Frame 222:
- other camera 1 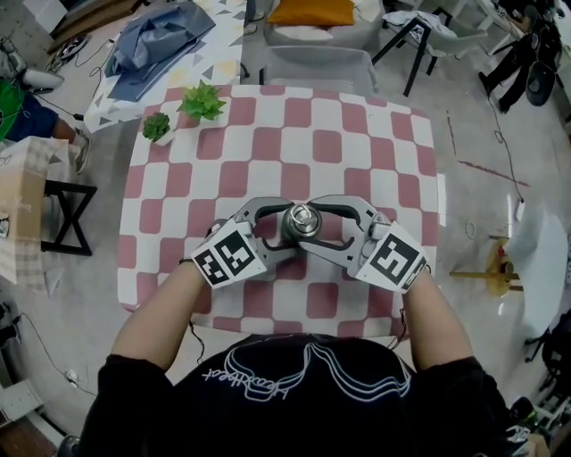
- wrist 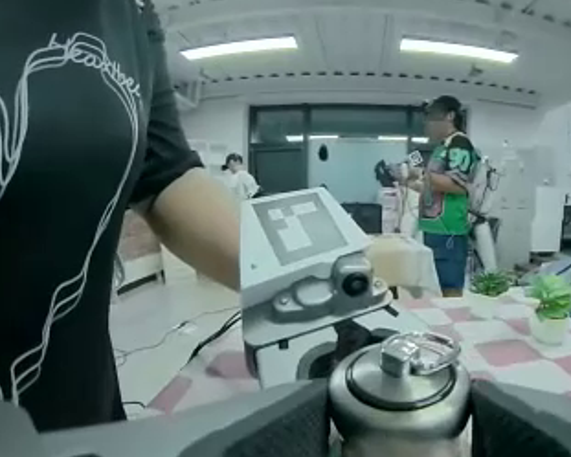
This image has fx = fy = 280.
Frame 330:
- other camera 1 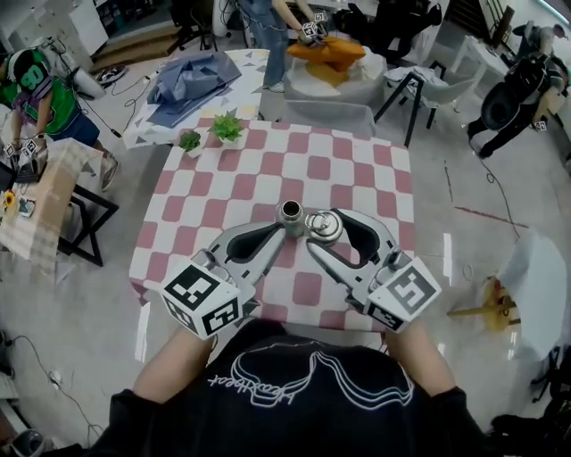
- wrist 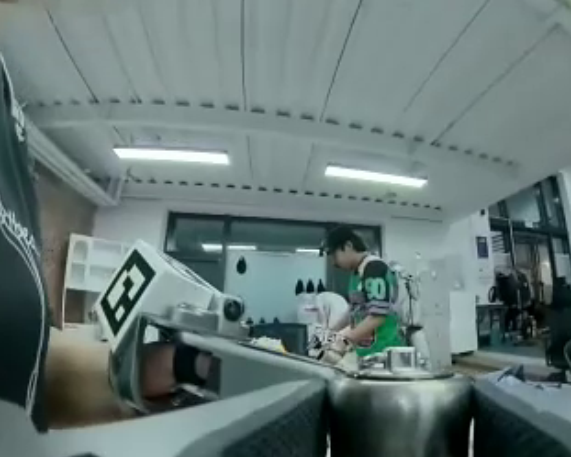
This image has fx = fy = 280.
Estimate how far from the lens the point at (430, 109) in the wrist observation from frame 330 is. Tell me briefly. It's about 7.2 feet away.
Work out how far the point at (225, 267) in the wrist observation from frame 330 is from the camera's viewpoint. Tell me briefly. Depth: 14.8 feet.
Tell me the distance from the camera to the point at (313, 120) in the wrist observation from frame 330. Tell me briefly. I'd estimate 8.8 feet.
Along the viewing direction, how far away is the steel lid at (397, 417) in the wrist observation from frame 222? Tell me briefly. I'd estimate 0.2 feet.
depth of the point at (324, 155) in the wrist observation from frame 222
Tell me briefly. Close to 14.4 feet.
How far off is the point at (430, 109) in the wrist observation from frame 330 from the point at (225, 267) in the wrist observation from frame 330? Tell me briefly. Roughly 11.9 feet.
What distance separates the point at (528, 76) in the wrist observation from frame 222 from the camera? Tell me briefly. Somewhere near 8.2 feet.
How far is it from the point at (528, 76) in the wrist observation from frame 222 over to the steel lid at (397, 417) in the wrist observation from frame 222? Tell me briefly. About 14.6 feet.
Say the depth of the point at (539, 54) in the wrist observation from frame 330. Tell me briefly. I'd say 4.2 feet.
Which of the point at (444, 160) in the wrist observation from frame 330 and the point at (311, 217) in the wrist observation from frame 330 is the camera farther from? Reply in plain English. The point at (311, 217) in the wrist observation from frame 330, I'd say.
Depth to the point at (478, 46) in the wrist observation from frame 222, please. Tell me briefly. Maybe 6.1 feet.
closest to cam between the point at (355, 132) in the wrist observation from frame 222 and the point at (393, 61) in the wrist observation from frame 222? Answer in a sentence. The point at (393, 61) in the wrist observation from frame 222 is in front.
